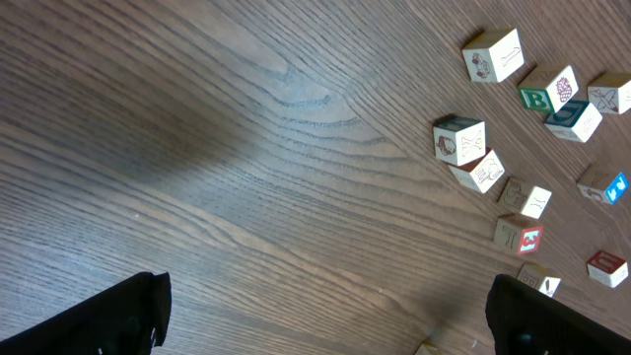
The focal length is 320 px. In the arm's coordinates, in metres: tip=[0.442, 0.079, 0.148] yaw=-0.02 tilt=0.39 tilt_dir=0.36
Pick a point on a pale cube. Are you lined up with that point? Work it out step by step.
Pale cube: at (491, 53)
Where the gripper would land: (239, 161)
Offset right in the image ≈ 0.193 m
Offset up in the image ≈ 0.079 m
Image right, in the arm's axes = (cos(yaw), sin(yaw)) = (cos(-0.02), sin(-0.02)) = (1.000, -0.020)
Image up, in the arm's axes = (-sin(yaw), cos(yaw)) = (0.020, 1.000)
Move = offset right · image right + offset up · image up = 0.193 · (1.000, -0.020) + 0.079 · (0.020, 1.000) = (0.195, 0.075) m
New position = tip + move = (0.442, 0.079) + (0.195, 0.075) = (0.637, 0.154) m
Distance to move = √(0.195² + 0.075²) = 0.209 m
Lined up (within 0.02 m)? 0.209 ≥ 0.02, so no
